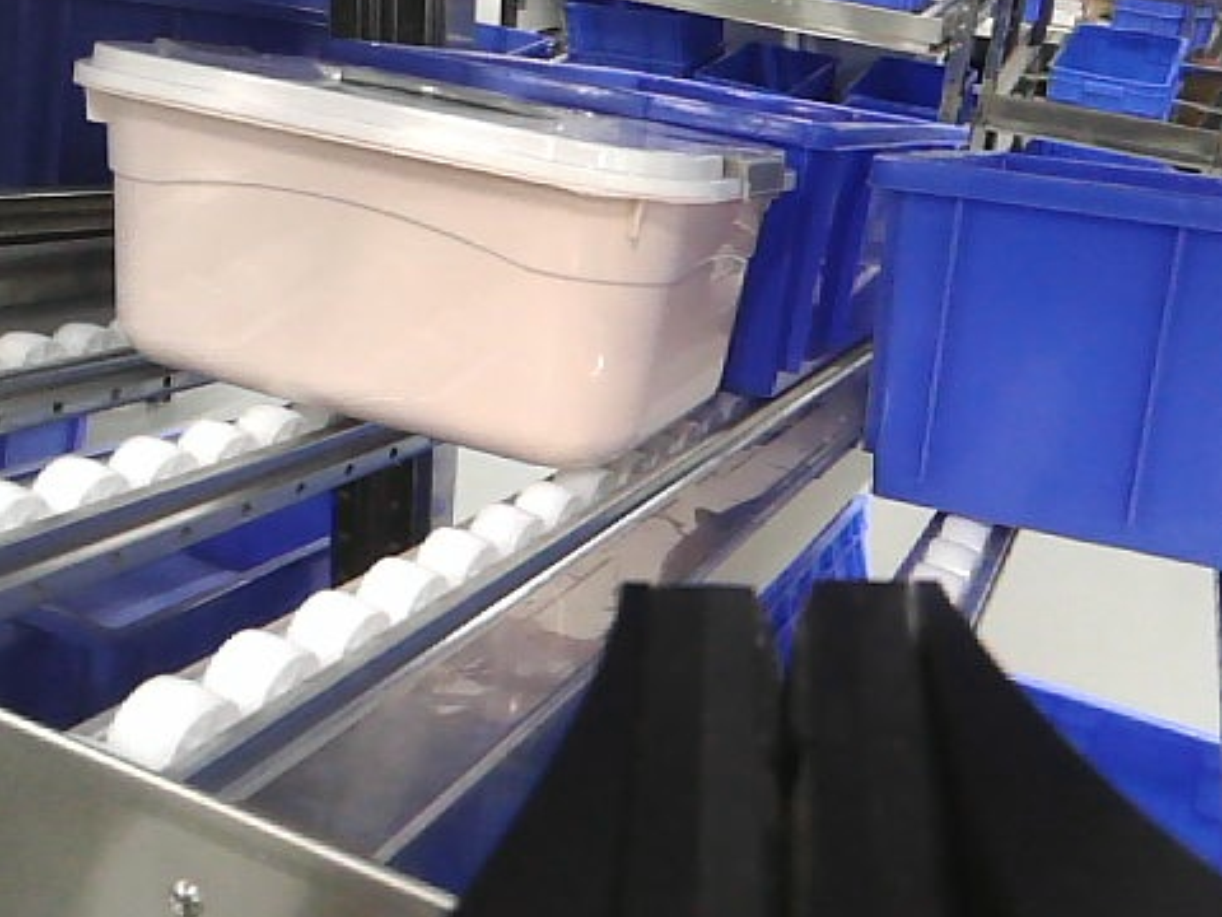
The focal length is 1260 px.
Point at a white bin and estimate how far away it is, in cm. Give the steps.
Pixel: (428, 278)
Edges: (114, 203), (735, 320)
Apparent size = √((735 − 114)² + (320 − 203)²) = 632 px
True size ≈ 30.1 cm
Distance = focal length × true size / apparent size = 1260 × 30.1 / 632 = 60.0 cm
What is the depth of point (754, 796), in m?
0.085
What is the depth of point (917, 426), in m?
0.613
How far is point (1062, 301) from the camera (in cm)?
58.1
